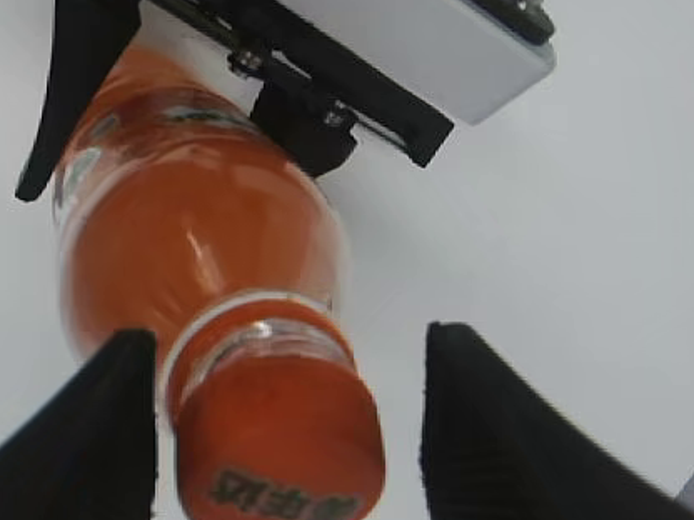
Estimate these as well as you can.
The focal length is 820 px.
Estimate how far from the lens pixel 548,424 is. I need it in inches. 3.6
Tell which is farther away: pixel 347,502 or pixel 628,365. pixel 628,365
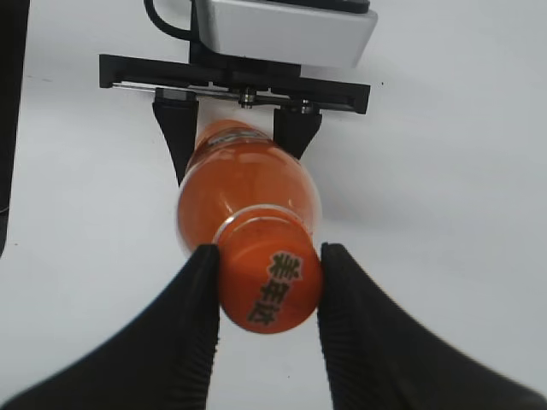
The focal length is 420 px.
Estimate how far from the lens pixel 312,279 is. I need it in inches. 4.2
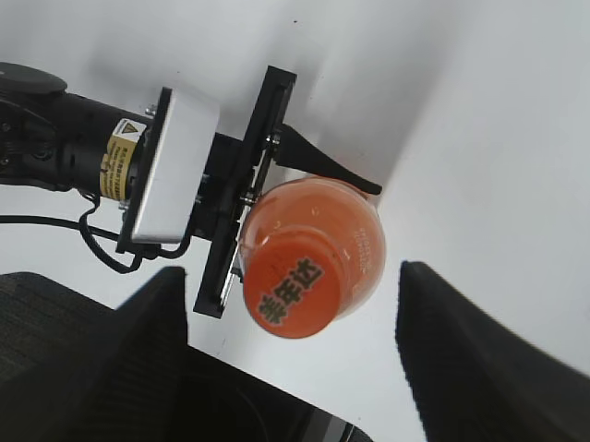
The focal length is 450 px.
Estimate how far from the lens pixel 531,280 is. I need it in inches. 13.7
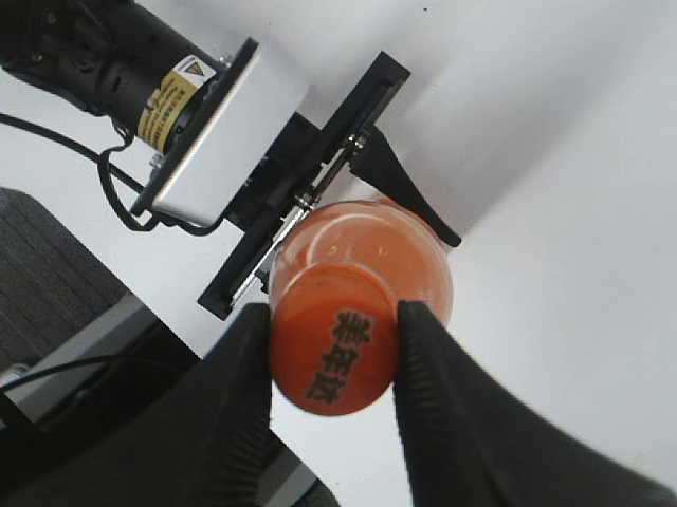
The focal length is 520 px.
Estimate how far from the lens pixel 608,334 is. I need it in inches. 12.8
